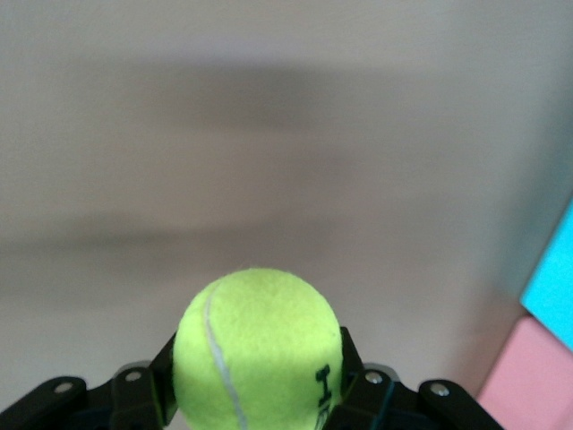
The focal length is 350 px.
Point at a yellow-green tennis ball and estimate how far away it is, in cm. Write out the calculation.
Location: (257, 347)
Endpoints: (174, 349), (341, 349)
Size in pixels = 341 - 174 = 167 px
Real size: about 5.8 cm
Distance from the camera = focal length * real size / size in pixels = 350 * 5.8 / 167 = 12.2 cm
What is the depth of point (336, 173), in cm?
21.4
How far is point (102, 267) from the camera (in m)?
0.19
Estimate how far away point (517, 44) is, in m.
0.21
